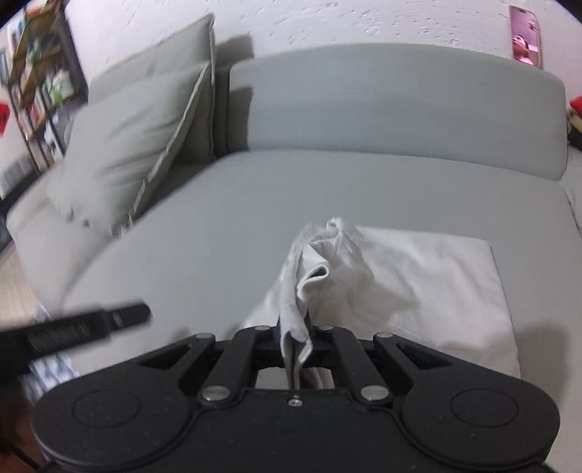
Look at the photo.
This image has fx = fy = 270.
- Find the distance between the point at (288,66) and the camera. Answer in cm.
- ~54.2 cm.
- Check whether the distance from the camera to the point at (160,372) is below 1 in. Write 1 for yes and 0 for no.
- 0
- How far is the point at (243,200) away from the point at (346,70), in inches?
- ~14.9 in.
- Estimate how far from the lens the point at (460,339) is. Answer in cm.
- ~17.1 cm.
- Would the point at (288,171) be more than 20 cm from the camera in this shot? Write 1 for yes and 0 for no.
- 1
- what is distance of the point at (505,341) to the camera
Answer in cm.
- ~15.7 cm.
